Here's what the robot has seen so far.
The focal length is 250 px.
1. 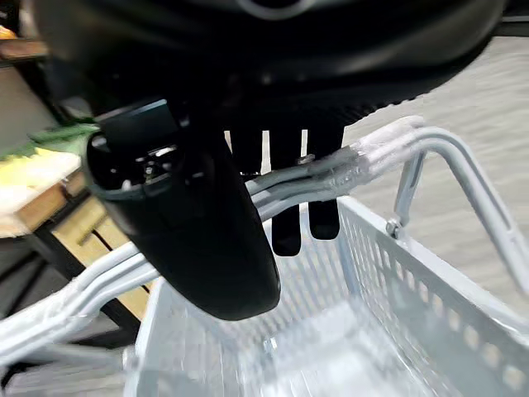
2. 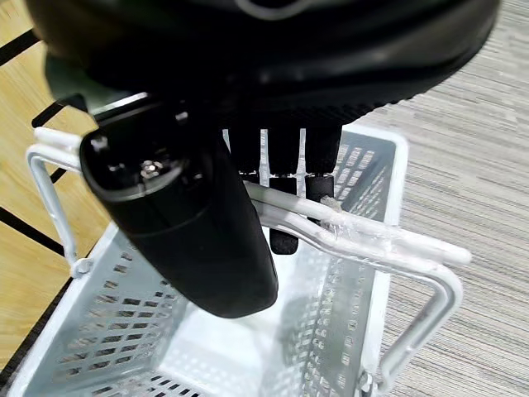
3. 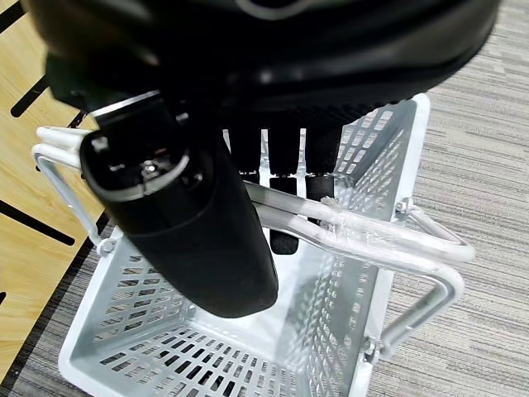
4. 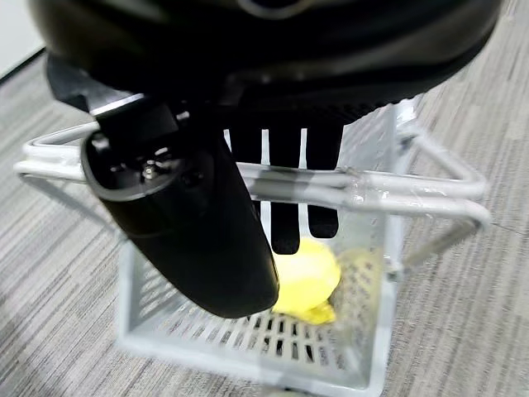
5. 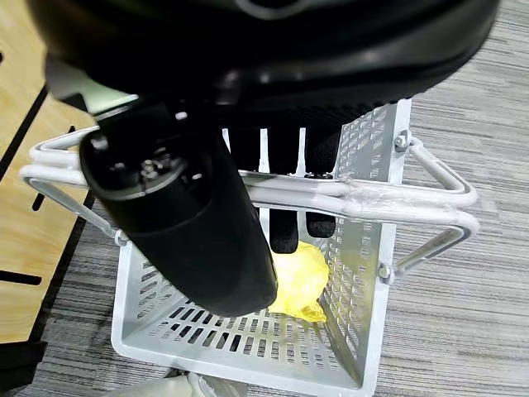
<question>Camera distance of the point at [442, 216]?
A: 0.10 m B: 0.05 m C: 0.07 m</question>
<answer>A: 0.10 m</answer>
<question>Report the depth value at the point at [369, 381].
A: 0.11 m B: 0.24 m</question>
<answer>B: 0.24 m</answer>
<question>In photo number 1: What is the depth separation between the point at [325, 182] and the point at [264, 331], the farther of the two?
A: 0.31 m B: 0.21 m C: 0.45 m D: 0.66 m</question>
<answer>A: 0.31 m</answer>
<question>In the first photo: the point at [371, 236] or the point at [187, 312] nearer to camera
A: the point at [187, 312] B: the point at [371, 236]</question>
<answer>B: the point at [371, 236]</answer>
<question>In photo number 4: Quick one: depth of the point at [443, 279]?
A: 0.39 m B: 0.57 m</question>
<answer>B: 0.57 m</answer>
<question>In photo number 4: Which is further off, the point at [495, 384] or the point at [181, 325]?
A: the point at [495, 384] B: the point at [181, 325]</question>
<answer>A: the point at [495, 384]</answer>
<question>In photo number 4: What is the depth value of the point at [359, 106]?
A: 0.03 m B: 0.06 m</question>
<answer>B: 0.06 m</answer>
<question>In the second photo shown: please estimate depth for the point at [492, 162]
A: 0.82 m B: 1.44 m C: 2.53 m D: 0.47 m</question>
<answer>A: 0.82 m</answer>
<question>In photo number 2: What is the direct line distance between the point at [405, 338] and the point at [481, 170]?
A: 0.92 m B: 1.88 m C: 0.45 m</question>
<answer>A: 0.92 m</answer>
